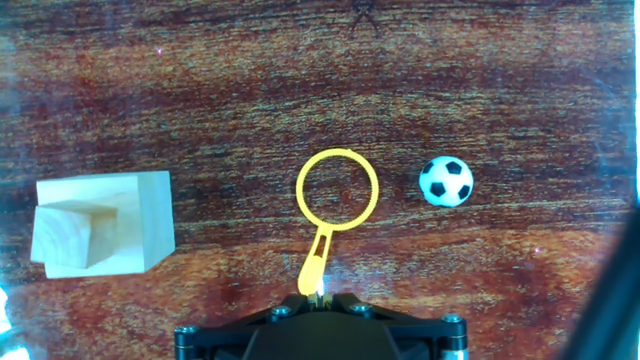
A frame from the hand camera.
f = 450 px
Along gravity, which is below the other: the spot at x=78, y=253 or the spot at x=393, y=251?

The spot at x=393, y=251

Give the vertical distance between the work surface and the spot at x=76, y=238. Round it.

Around 0.09 metres

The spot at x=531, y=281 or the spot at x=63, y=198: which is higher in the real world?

The spot at x=63, y=198

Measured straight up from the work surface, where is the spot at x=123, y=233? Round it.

Around 0.06 metres

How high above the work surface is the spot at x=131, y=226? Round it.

Around 0.06 metres

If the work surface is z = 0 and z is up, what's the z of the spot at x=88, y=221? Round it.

Around 0.09 metres

